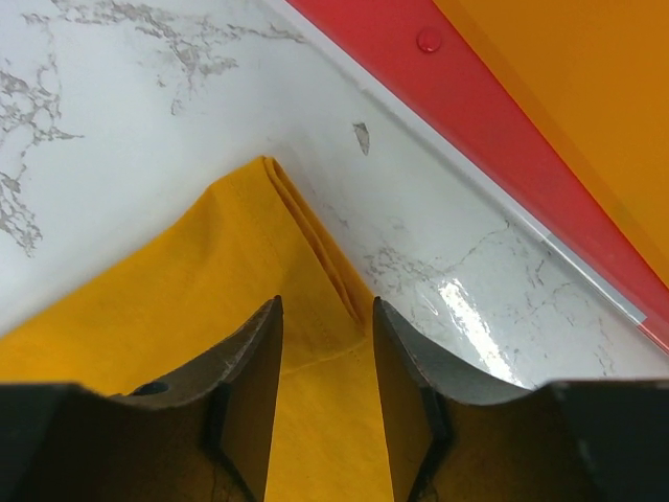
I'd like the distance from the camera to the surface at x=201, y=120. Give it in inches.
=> roughly 6.4 inches
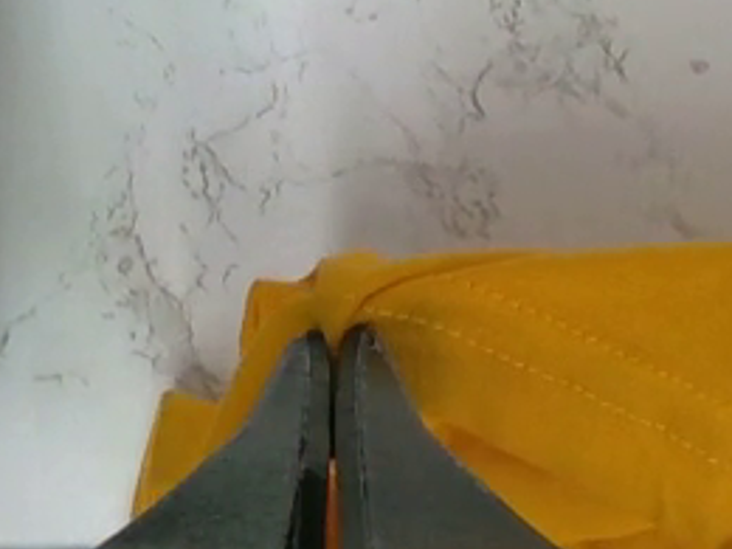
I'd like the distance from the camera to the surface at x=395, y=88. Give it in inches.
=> roughly 11.0 inches
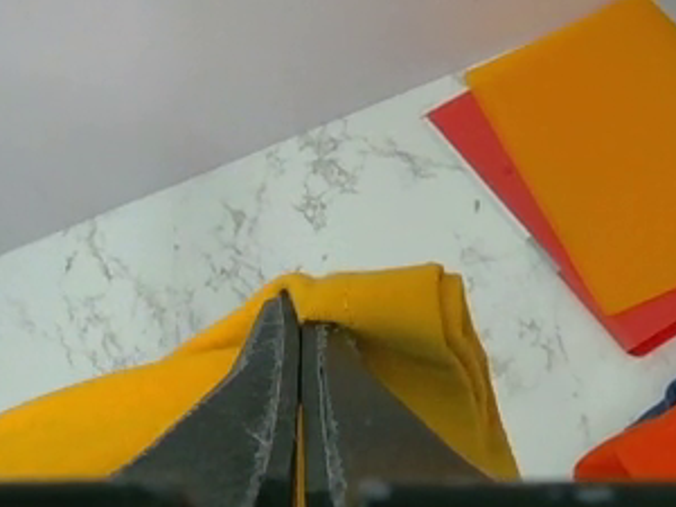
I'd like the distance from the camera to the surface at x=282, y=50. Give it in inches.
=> roughly 32.5 inches
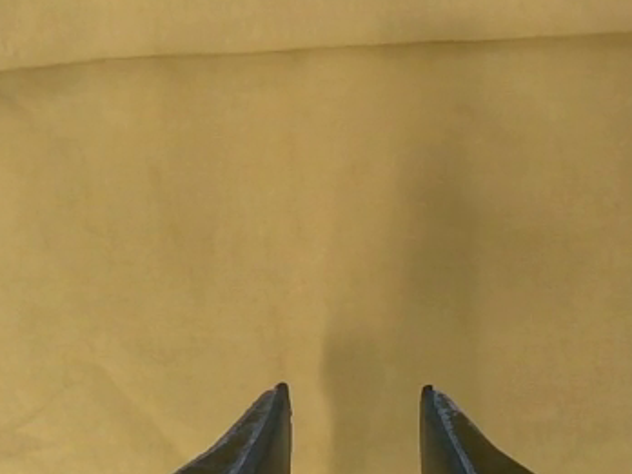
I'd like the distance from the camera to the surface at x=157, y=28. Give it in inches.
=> roughly 7.1 inches
